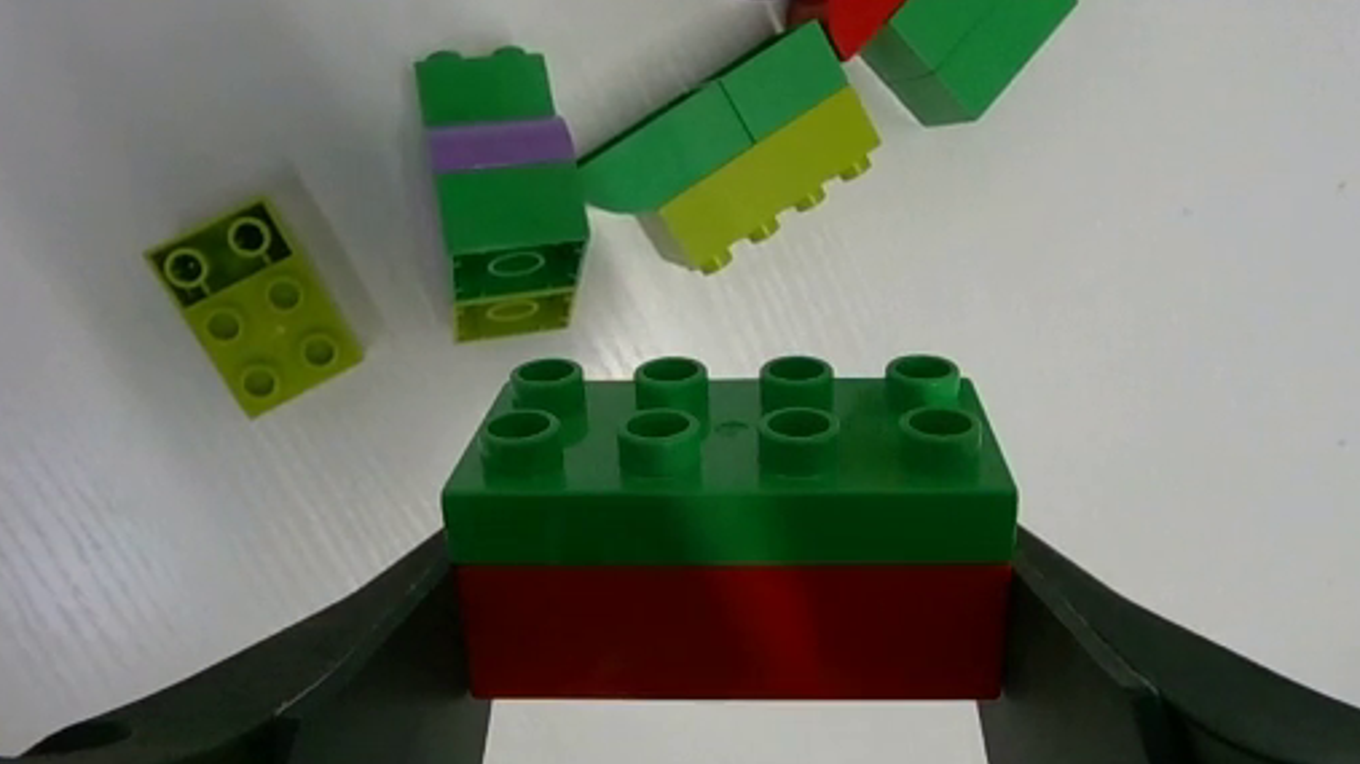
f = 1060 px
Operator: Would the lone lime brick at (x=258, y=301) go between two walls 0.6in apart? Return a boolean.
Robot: false
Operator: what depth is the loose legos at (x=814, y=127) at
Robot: 28.3cm
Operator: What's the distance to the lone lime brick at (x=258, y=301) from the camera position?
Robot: 25.9cm
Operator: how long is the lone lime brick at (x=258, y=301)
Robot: 4.6cm
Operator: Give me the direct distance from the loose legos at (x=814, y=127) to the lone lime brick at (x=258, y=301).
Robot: 14.8cm
